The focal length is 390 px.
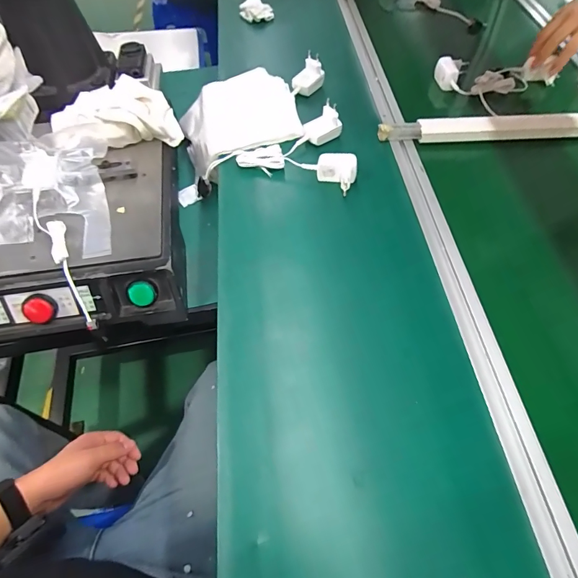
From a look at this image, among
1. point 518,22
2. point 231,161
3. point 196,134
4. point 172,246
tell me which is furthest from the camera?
point 518,22

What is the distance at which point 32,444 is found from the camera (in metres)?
0.68

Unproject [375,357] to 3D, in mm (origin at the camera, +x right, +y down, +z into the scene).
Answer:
(137, 108, 615)

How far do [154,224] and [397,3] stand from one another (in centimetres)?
88.7

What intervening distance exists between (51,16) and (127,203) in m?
0.41

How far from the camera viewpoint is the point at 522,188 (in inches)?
28.84

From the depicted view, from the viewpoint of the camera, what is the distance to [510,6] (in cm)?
102.8

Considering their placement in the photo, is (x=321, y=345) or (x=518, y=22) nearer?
(x=321, y=345)

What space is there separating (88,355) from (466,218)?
3.464 ft

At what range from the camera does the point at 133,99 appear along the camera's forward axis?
650 mm

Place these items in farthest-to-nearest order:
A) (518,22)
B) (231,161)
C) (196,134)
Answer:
(518,22) → (196,134) → (231,161)

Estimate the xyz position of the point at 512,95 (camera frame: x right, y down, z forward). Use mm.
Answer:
(451, -391, 785)

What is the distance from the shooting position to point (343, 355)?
62.0 centimetres

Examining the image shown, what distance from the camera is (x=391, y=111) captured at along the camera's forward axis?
2.630 ft

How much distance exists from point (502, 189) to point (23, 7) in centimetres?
92.2

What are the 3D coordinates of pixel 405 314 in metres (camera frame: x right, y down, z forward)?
(0.181, 0.039, 0.605)

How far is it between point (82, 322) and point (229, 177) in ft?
1.06

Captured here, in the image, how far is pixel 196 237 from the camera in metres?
0.69

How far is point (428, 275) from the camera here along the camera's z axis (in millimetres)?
587

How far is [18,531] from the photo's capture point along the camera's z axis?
465mm

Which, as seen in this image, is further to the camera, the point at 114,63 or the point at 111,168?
the point at 114,63

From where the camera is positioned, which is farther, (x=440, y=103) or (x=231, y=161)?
(x=440, y=103)

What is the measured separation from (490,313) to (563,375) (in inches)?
7.14
